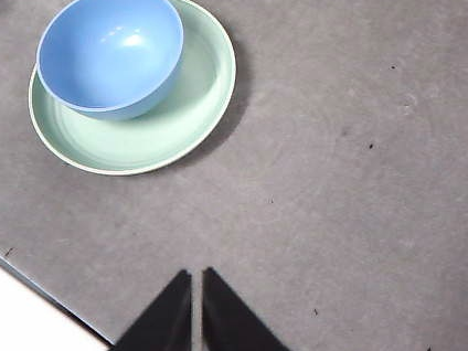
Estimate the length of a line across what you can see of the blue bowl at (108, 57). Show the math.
Actual size: about 12.9 cm
Opposite edges: (38, 52), (180, 52)
Size in the image = 180 - 38 = 142 px
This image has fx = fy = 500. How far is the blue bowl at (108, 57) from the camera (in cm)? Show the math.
Distance = focal length * actual size / size in the image = 500 * 12.9 / 142 = 45.4 cm
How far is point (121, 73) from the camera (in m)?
0.489
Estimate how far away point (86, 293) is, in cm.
42.0
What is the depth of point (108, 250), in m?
0.431
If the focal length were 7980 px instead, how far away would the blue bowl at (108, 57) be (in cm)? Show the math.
Distance = focal length * actual size / size in the image = 7980 * 12.9 / 142 = 724.9 cm
